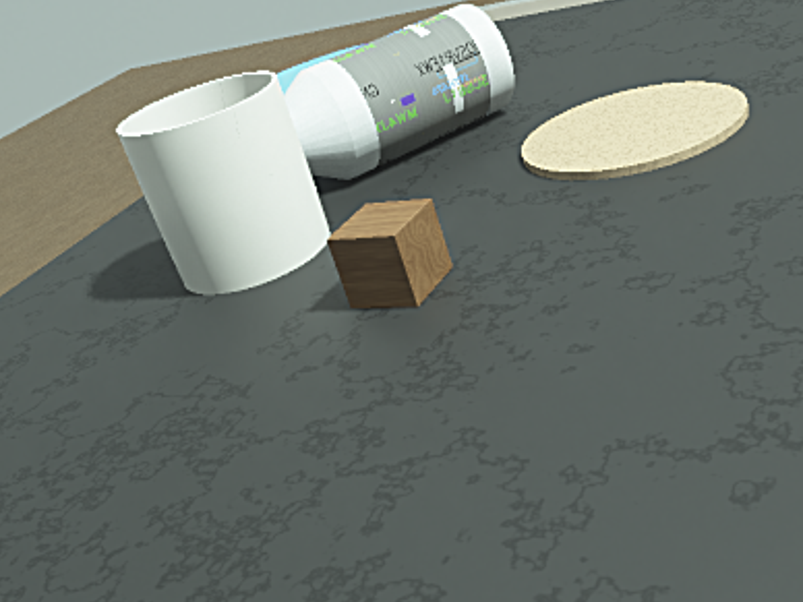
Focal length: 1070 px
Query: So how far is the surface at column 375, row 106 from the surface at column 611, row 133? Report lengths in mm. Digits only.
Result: 114
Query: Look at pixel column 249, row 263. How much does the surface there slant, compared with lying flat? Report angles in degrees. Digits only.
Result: 88
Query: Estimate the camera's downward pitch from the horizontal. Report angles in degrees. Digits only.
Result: 25
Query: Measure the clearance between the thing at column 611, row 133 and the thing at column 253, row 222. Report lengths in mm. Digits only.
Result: 93
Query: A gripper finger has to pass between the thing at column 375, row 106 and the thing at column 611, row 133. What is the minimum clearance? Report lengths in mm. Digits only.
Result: 38
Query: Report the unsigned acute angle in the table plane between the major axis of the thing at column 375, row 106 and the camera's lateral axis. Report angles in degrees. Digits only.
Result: 29
